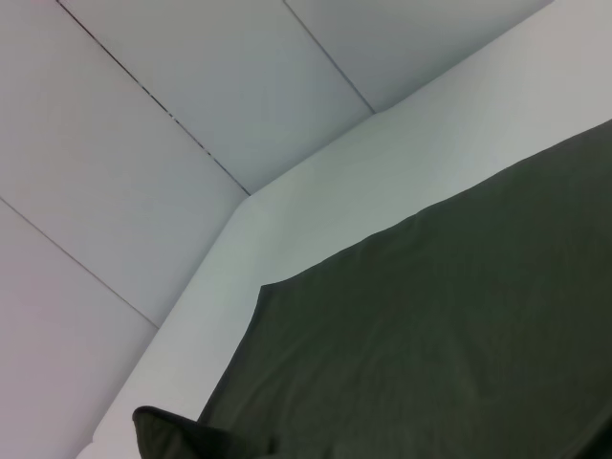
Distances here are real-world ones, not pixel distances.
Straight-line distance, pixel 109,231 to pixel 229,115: 32 cm.
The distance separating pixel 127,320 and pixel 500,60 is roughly 74 cm.
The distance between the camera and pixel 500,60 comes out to 79 cm.
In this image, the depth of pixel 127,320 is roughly 103 cm.
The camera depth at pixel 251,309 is 79 cm.
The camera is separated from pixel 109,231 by 105 cm.
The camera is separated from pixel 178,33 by 104 cm.
